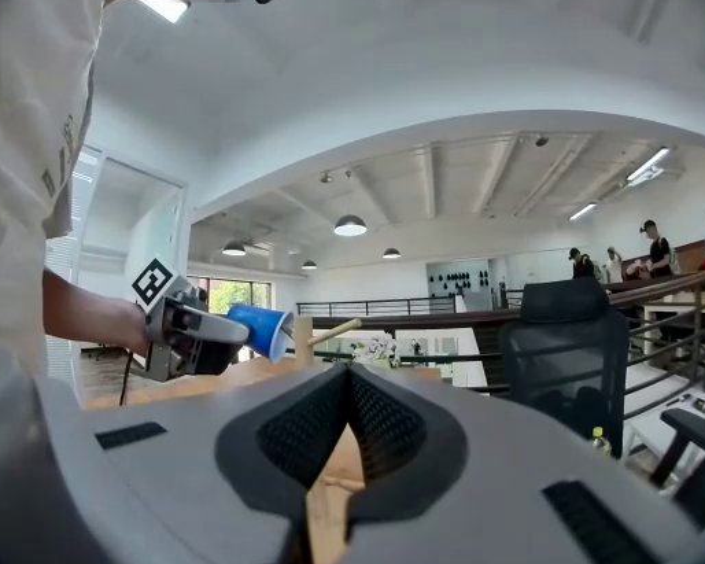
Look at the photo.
> The spot at (x=379, y=214) and the spot at (x=291, y=143): which is further from the camera?
The spot at (x=379, y=214) is farther.
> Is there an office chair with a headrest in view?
Yes, there is a black office chair with a headrest on the right.
> What's the camera's distance to the blue cup at (x=257, y=327), in meters?
Depth: 0.25 m.
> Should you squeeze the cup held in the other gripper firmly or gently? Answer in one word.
Gently
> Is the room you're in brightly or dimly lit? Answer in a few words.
Brightly lit
> How far apart, point to point, are the spot at (x=450, y=124) and the blue cup at (x=257, y=327), in meters?
Looks like 1.59 m.
